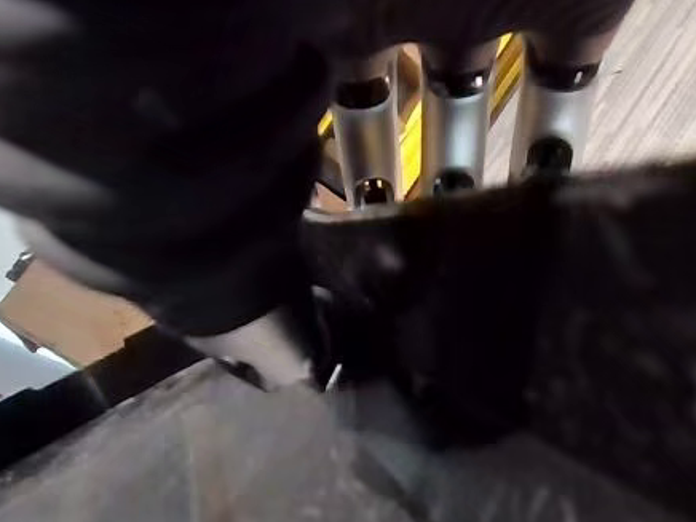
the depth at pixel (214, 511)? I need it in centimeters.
13.9 cm.
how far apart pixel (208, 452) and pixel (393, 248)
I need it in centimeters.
11.9 cm.
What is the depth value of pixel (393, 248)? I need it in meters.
0.079 m.
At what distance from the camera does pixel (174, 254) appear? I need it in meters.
0.072 m.
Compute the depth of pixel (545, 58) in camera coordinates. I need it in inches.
4.0 in.
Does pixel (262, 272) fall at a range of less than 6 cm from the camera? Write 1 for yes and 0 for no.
0
